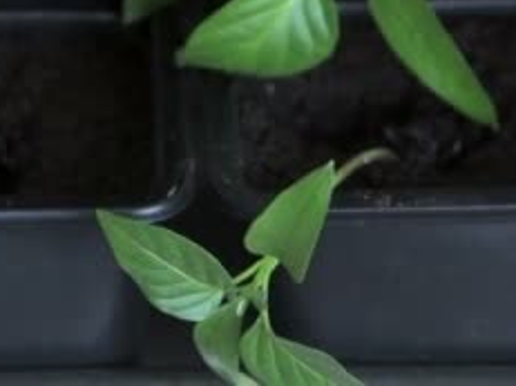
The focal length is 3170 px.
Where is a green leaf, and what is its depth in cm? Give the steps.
Position in the image: (269, 30)
Opposite edges: (177, 59), (336, 5)
Apparent size = √((336 − 177)² + (59 − 5)²) = 168 px
True size ≈ 2.7 cm
Distance from the camera = focal length × true size / apparent size = 3170 × 2.7 / 168 = 50.9 cm
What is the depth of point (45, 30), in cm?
55.3
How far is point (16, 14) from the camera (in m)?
0.552
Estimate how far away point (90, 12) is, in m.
0.553
